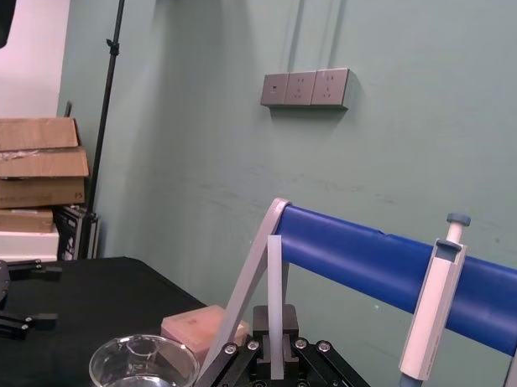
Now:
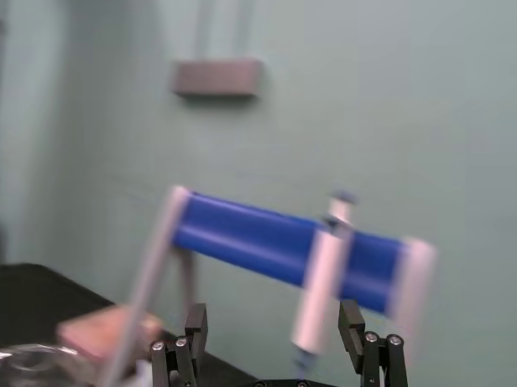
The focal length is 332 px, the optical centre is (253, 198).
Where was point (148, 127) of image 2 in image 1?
[235, 137]
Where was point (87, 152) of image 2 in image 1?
[178, 159]
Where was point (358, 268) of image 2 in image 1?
[472, 297]
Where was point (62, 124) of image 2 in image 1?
[158, 133]
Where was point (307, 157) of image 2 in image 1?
[399, 170]
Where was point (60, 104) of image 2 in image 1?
[156, 114]
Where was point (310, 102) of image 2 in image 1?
[405, 114]
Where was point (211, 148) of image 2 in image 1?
[297, 159]
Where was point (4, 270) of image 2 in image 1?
[109, 262]
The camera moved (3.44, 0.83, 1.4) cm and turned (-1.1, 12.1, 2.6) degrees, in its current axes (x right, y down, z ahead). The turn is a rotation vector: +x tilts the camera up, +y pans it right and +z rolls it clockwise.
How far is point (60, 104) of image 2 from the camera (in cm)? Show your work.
Match in image 1: (156, 114)
Lens distortion: small
Corrected for the turn = (156, 114) rotated by (1.1, -12.1, -2.6) degrees = (68, 106)
Shift in x = 68 - 60 = 8 px, too small to triangulate
Depth by eye ~ 125.8 cm
